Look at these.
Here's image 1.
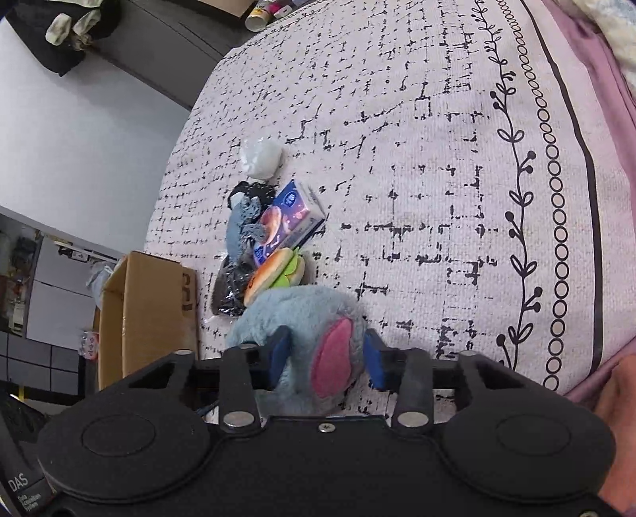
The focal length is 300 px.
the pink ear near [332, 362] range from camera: 0.142 m
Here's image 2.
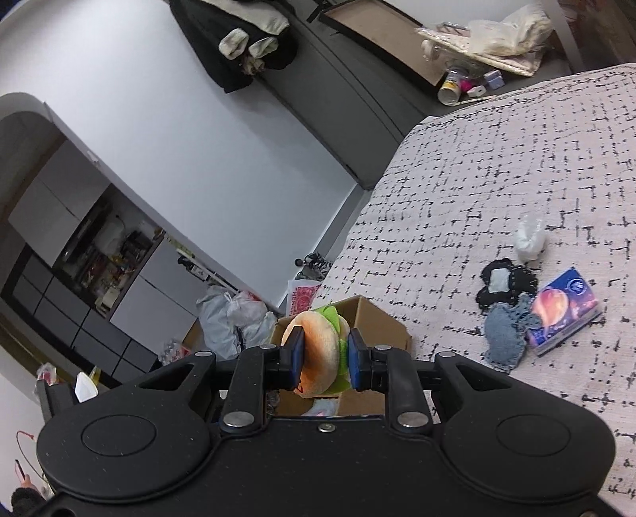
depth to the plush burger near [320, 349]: 0.128 m
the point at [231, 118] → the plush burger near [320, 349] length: 1.460 m
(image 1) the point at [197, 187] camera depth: 0.420 m
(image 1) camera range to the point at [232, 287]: 0.251 m
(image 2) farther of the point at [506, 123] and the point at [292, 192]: the point at [292, 192]
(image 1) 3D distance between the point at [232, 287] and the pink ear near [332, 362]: 0.140 m
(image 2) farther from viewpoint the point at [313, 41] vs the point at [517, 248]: the point at [313, 41]
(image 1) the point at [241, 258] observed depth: 0.250 m
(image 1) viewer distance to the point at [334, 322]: 0.148 m
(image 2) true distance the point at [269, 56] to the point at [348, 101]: 0.425 m
